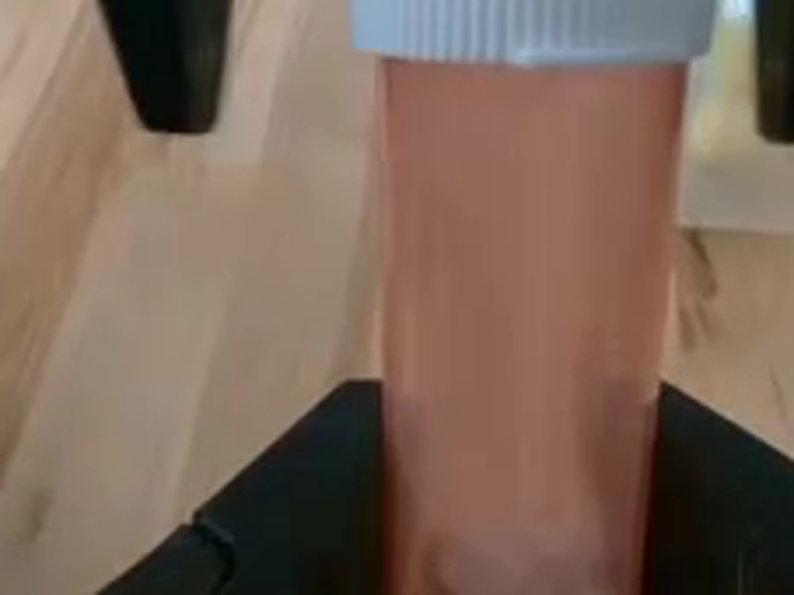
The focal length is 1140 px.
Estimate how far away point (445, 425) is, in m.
0.088
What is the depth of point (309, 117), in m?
0.379
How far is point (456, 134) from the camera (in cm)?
8.1
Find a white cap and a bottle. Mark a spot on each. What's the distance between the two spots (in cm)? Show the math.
White cap: pixel (466, 1), depth ≈ 7.6 cm
Bottle: pixel (536, 36), depth ≈ 7.7 cm
Offset across the image ≈ 0.5 cm
Depth offset = 7.7 - 7.6 = 0.1 cm
Straight-line distance = √(offset across the image² + depth offset²) = √(0.5² + 0.1²) = 0.5 cm
